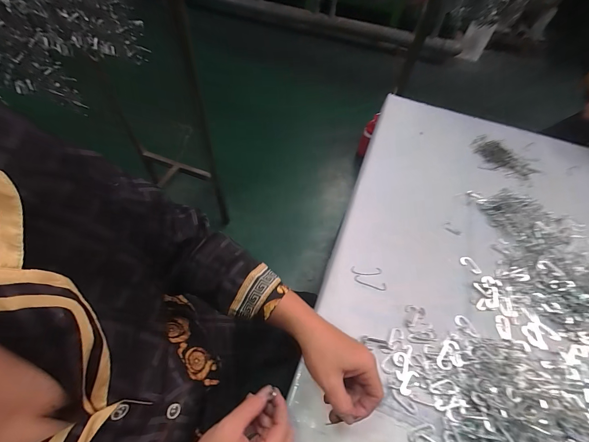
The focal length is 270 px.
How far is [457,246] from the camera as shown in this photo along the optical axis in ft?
1.718

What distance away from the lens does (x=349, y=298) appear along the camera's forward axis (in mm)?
443

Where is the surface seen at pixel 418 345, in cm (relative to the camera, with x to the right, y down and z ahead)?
(18.7, 18.7, 41.2)

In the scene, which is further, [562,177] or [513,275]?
[562,177]

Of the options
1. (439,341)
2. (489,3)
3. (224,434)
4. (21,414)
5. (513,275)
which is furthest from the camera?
(489,3)

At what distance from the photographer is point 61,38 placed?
591 millimetres

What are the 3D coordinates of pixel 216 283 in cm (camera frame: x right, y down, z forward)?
(-9.4, 7.6, 32.8)

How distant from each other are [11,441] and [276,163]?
5.692 ft

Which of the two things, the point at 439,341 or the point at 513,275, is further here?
the point at 513,275

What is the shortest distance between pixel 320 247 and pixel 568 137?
1045mm

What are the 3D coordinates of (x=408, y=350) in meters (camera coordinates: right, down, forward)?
(0.170, 0.193, 0.406)

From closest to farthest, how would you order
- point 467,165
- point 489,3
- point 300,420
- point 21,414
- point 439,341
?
point 21,414 < point 300,420 < point 439,341 < point 467,165 < point 489,3

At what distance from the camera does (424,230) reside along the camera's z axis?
1.798ft

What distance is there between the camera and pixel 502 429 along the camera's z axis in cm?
34.6

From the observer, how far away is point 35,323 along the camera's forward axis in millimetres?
171

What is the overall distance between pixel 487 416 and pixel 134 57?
39.68 inches

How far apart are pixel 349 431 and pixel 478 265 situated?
354mm

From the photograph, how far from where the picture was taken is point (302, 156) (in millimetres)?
1858

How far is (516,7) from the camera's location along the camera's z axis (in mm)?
1268

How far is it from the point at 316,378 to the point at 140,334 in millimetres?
182

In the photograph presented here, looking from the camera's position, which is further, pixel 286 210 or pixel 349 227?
pixel 286 210

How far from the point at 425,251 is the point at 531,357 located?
214mm

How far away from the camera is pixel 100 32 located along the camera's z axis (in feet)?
2.173
